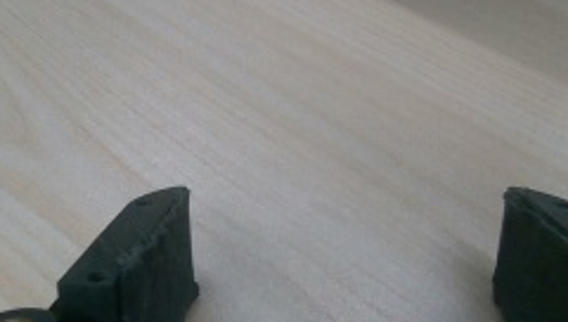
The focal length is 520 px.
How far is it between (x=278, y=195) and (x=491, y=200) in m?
0.049

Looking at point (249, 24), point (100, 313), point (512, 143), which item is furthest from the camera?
point (249, 24)

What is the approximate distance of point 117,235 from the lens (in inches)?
2.90

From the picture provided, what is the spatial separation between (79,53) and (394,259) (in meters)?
0.103

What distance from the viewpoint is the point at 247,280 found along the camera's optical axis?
10.7cm

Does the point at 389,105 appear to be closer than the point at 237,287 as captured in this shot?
No

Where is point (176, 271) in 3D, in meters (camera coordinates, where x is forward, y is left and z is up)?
(0.081, 0.017, -0.018)

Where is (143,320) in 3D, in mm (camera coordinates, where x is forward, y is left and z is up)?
(68, 19, -21)

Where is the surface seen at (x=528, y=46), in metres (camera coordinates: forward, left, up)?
(0.145, -0.069, 0.032)

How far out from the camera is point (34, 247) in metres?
0.113

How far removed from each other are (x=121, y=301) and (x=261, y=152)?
0.221ft

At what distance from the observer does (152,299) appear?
7.2 centimetres

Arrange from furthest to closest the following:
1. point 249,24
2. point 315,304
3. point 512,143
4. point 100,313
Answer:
point 249,24, point 512,143, point 315,304, point 100,313

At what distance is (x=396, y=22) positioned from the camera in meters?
0.151

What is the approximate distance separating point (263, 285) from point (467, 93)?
74 mm

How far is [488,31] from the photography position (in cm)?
14.8

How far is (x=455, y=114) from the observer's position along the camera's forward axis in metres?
0.131

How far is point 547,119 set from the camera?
130 mm

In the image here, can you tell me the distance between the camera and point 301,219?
0.115m

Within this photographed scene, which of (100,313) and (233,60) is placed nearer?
(100,313)

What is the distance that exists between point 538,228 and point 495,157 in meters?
0.050

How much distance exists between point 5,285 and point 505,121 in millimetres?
122

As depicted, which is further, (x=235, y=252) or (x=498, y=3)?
(x=498, y=3)
